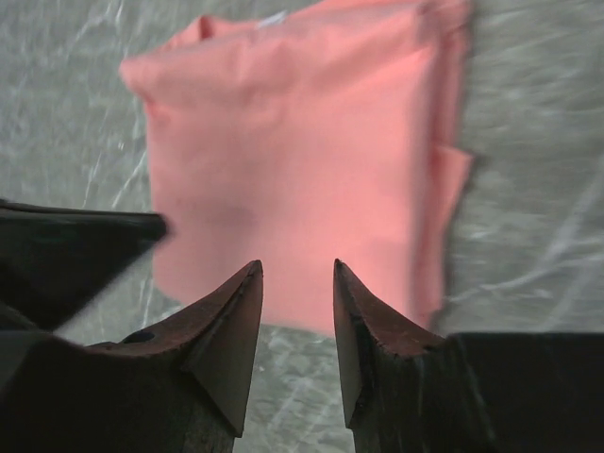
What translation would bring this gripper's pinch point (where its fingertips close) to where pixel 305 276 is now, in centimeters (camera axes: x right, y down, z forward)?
(0.2, 1.9, 12.5)

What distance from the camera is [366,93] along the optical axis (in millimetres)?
230

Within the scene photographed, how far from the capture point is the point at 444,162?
221 millimetres

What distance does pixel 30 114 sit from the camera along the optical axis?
436mm

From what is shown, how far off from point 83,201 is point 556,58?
448mm

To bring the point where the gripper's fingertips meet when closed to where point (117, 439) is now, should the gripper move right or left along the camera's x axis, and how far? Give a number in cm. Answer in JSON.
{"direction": "left", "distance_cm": 2.0}

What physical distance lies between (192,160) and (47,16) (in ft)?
0.867

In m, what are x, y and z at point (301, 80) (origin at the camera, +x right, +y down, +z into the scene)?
(-0.005, -0.095, 0.243)

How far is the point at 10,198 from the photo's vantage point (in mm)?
490

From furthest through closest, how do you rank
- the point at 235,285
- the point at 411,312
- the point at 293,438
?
the point at 293,438, the point at 411,312, the point at 235,285

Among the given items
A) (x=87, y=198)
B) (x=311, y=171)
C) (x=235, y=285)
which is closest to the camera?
(x=235, y=285)

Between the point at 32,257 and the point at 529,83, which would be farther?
the point at 529,83

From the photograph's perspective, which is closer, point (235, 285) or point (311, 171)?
point (235, 285)

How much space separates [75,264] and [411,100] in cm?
20.7

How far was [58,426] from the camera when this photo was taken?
0.037 m

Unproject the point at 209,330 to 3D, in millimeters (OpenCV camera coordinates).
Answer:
(-22, 23, 81)

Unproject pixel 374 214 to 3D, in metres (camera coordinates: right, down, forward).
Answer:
(0.042, -0.006, 0.240)

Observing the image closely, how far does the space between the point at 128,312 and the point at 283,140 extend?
0.280 m

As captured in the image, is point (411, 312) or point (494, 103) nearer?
point (494, 103)

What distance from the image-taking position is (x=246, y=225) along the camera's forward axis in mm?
294

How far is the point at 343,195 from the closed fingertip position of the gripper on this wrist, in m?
0.111

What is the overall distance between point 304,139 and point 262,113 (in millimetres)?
37

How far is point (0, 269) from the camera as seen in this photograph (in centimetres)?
17.7

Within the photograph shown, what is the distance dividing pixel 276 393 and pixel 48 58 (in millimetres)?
425

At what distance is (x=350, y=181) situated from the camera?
9.67 inches

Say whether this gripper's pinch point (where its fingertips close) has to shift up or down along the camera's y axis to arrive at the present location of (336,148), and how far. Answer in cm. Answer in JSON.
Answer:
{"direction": "up", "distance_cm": 6.9}

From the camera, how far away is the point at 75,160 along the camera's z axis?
1.342ft
